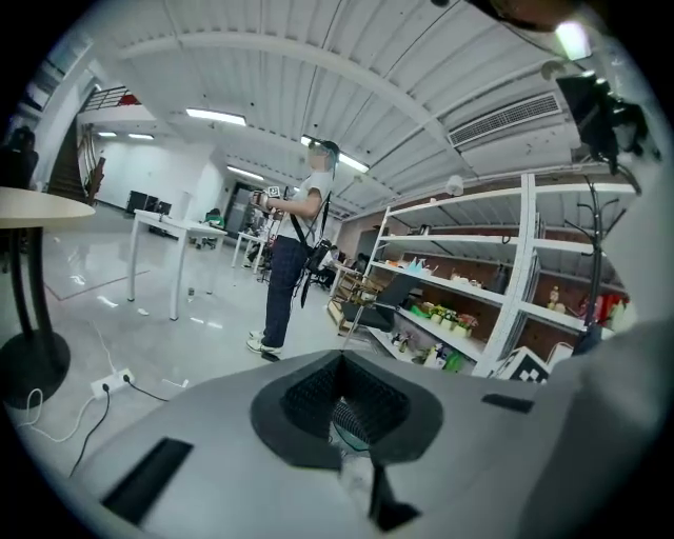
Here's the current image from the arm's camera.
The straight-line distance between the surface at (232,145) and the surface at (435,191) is 5.11 m.
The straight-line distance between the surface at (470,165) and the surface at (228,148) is 5.70 m.
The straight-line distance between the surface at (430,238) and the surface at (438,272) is 0.72 m.
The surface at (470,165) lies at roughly 1.47 m from the camera.
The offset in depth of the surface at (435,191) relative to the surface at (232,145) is -0.75 m.
